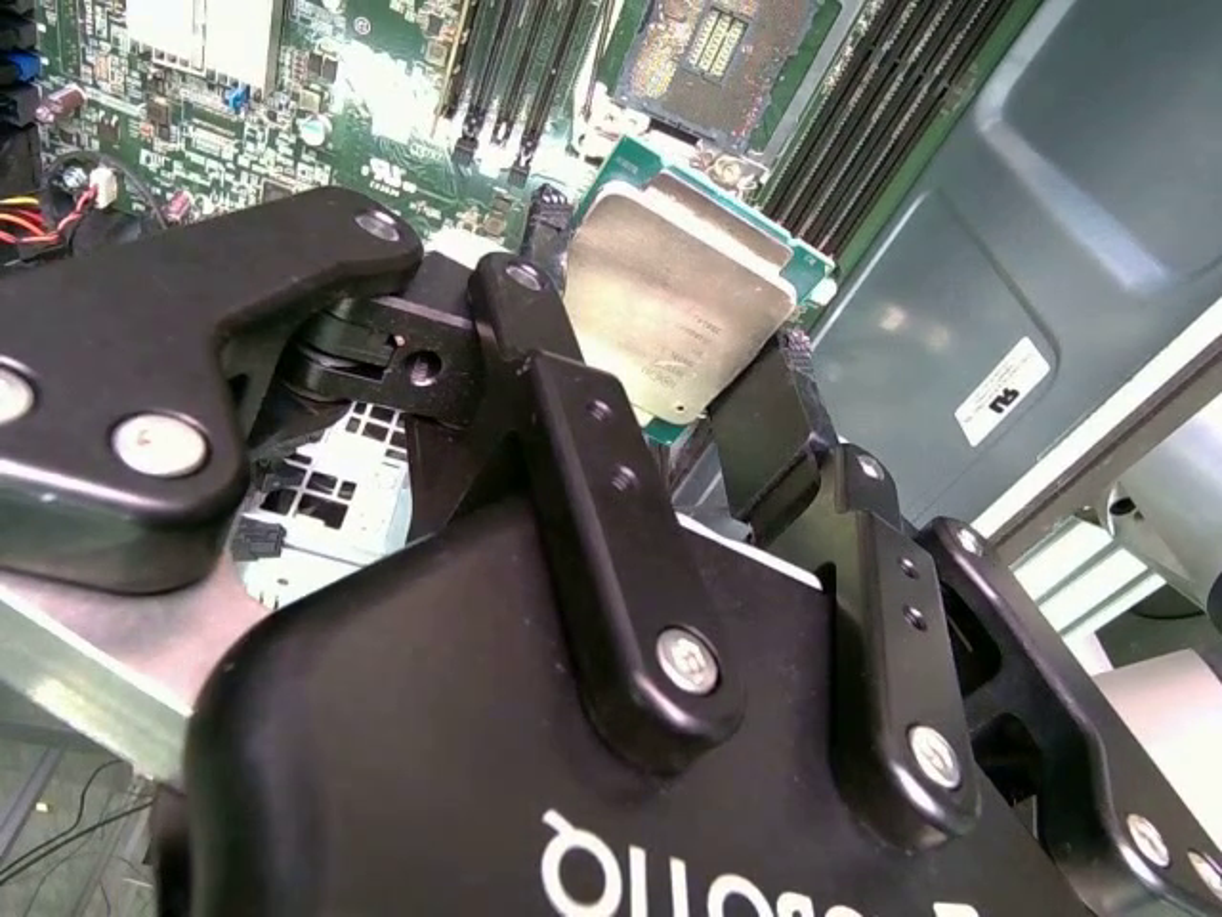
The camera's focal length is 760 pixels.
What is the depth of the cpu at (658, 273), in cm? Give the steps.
Actual span ≈ 4.5 cm
Endpoints: (583, 206), (752, 358)
Apparent span = √((752 − 583)² + (358 − 206)²) = 227 px
Depth = focal length × actual span / apparent span = 760 × 4.5 / 227 = 15.1 cm
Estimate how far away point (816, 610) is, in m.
0.096
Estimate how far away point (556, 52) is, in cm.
25.2
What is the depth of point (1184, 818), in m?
0.095
